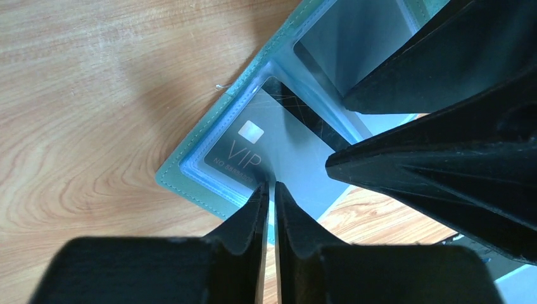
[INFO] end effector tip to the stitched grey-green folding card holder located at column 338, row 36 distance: 84 millimeters.
